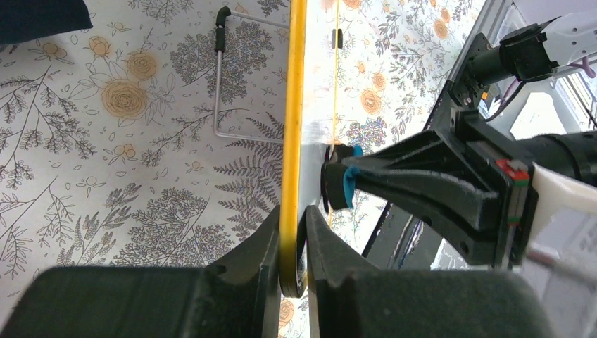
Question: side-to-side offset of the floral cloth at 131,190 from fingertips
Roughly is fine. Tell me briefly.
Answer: Measured left/right from the fingertips, the floral cloth at 131,190 sits 0.16 meters left.

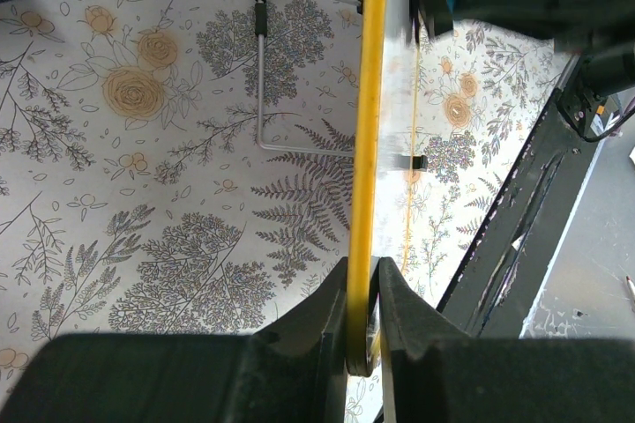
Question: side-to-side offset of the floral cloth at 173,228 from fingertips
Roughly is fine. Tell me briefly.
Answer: Measured left/right from the fingertips, the floral cloth at 173,228 sits 0.15 meters left.

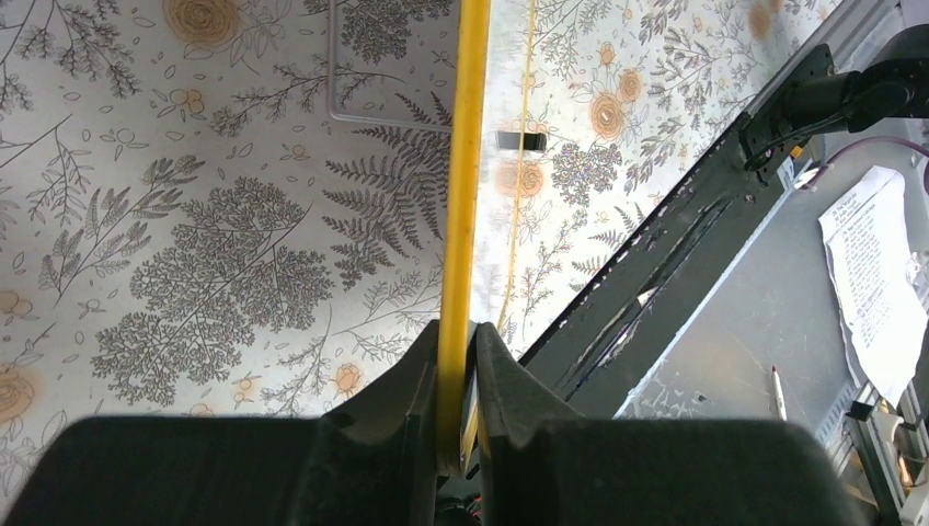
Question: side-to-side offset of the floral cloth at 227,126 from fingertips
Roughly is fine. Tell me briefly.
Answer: Measured left/right from the fingertips, the floral cloth at 227,126 sits 0.14 meters left.

